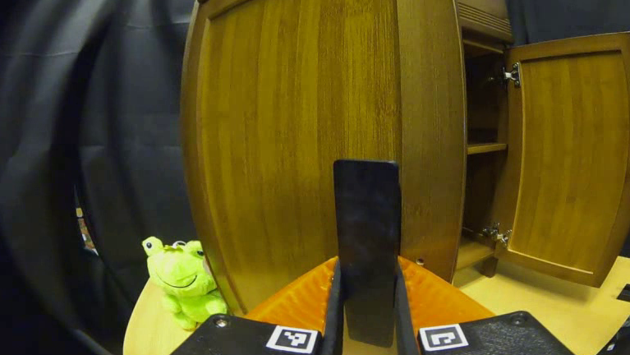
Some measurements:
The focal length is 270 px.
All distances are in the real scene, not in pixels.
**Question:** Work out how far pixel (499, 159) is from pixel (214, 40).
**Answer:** 52.6 cm

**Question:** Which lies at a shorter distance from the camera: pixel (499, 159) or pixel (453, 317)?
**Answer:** pixel (453, 317)

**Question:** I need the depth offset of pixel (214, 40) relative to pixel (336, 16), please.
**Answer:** 7.2 cm

